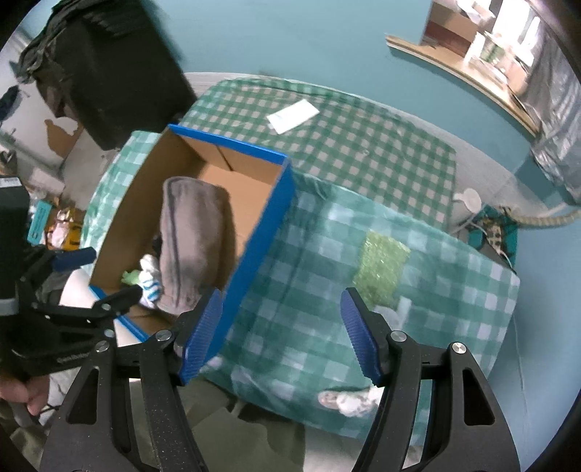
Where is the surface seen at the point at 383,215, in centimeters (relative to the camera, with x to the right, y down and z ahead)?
(16.5, -3.2, 33.5)

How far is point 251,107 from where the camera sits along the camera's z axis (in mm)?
848

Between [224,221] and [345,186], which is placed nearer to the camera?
[224,221]

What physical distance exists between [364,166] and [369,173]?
3.3 centimetres

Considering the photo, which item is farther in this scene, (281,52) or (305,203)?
(281,52)

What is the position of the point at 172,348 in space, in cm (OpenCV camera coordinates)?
(-4.2, 4.4, 7.2)

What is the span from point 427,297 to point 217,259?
336 millimetres

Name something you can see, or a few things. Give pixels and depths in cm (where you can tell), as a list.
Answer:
- hose [548, 221]
- glittery green cloth [381, 261]: 30.8 cm
- crumpled white cloth [345, 399]: 24.8 cm
- dark cabinet [109, 72]
- box [261, 232]

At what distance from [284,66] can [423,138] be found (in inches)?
24.72

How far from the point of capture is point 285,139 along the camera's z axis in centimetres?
77.8

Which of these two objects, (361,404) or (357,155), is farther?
(357,155)

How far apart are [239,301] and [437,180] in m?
0.776

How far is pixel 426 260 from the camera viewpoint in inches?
12.22

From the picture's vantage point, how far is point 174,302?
0.266 metres

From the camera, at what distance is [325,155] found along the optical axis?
73.2cm

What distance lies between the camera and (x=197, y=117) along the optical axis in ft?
2.819

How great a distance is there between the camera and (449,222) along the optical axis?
2.060 feet

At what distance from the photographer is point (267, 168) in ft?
1.019
